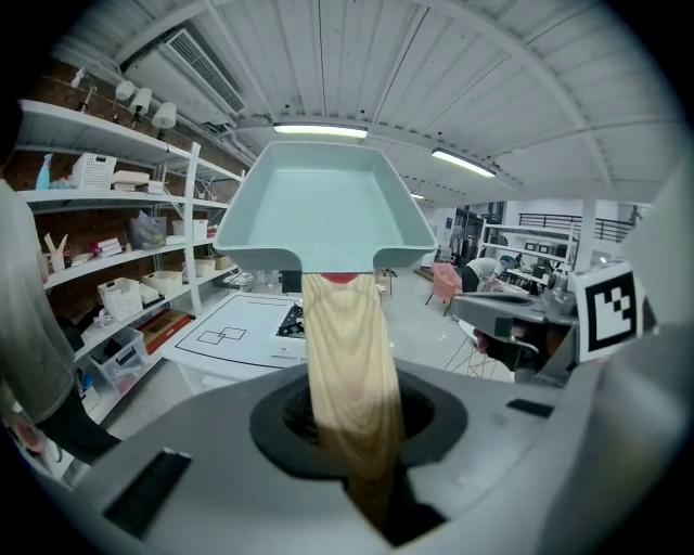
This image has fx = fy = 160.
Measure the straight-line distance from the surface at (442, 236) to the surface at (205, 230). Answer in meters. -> About 6.798 meters
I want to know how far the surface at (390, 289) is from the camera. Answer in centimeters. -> About 363.1 centimeters
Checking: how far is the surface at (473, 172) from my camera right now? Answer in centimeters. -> About 263.6 centimeters
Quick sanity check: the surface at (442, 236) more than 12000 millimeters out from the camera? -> No
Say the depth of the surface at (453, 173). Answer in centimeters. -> About 297.9 centimeters
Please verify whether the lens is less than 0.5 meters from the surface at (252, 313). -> No
